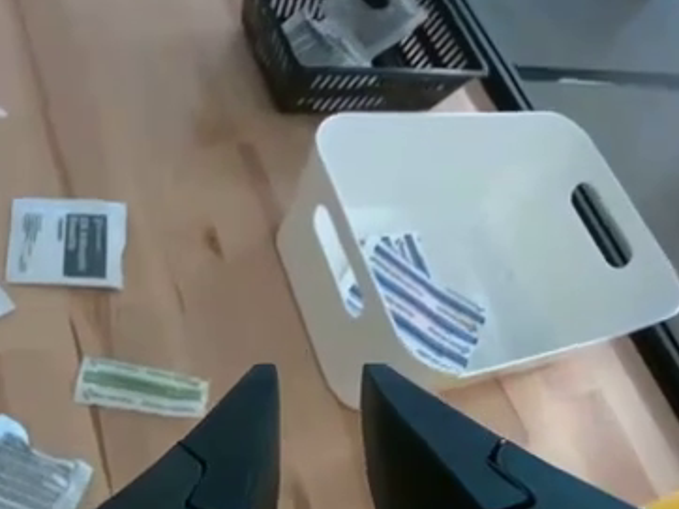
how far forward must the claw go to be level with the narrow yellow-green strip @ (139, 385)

15.6 cm

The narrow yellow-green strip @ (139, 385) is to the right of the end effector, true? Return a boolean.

false

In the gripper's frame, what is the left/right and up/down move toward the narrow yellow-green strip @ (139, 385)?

left: 7.3 cm; down: 8.6 cm

